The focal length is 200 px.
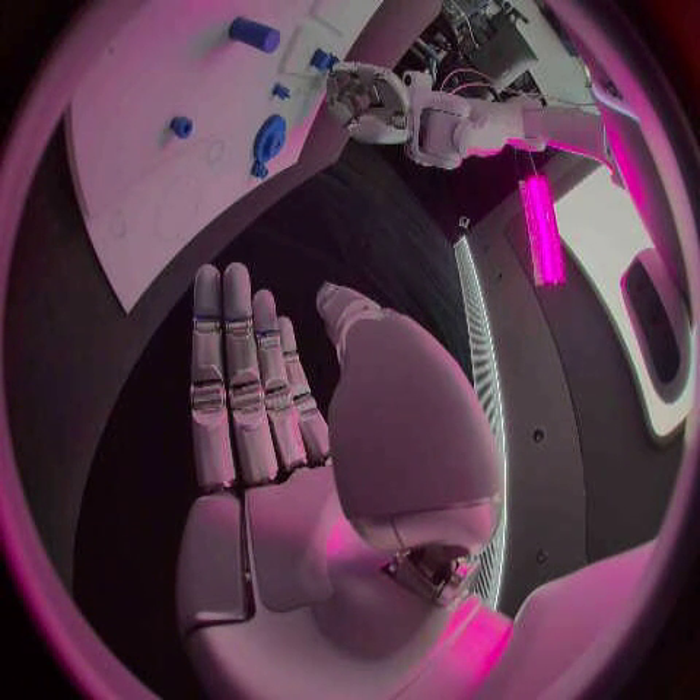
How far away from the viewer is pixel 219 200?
201 mm

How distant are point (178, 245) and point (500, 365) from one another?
2.409 m

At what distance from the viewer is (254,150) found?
197 millimetres

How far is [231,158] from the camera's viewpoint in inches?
6.66

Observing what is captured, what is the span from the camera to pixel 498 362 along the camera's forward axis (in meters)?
1.743

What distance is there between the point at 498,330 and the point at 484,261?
3.641 feet

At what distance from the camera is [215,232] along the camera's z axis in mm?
261

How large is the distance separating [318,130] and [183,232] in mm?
358

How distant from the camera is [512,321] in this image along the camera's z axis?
5.670ft

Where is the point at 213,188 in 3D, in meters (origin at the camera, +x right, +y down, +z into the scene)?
(-0.159, -0.156, 0.176)

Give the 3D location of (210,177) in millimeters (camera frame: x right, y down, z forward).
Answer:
(-151, -156, 158)

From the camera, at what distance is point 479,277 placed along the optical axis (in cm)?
247.6

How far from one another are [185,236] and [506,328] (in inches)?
101.34

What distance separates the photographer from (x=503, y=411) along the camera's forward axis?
1.475 metres

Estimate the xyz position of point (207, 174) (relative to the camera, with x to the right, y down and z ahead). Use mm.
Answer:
(-150, -154, 151)

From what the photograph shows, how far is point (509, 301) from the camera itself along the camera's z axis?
1843mm
